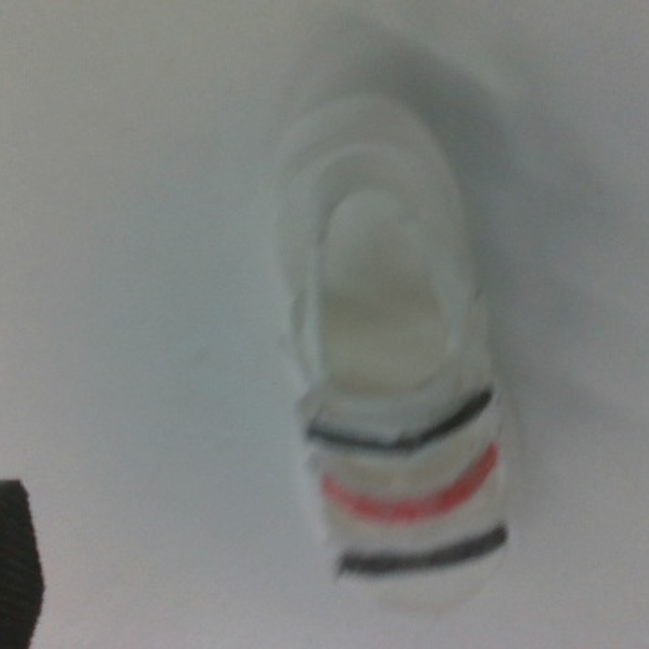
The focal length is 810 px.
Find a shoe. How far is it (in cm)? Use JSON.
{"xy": [402, 408], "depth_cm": 17.3}
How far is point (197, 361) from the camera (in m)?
0.21
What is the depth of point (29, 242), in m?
0.21
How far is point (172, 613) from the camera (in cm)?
23.6
